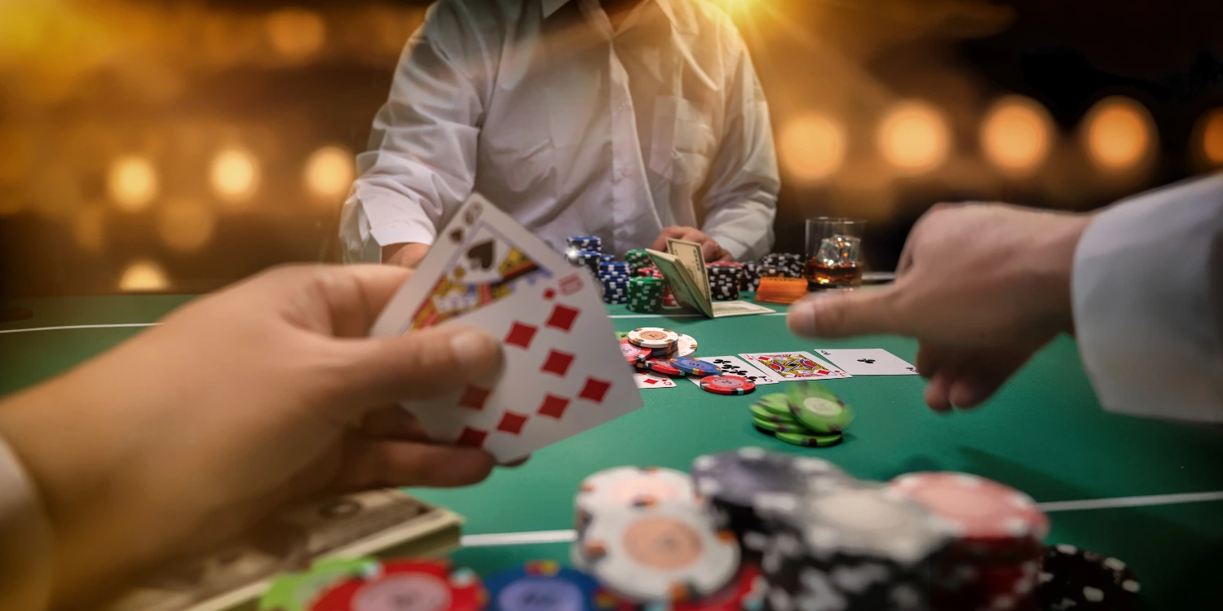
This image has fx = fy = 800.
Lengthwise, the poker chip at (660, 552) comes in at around 0.043 m.
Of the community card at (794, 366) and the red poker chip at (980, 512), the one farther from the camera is the community card.
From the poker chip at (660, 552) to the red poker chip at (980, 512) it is 0.087 m.
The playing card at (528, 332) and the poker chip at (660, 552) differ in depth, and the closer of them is the poker chip.
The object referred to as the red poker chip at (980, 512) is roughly 0.043 m long.
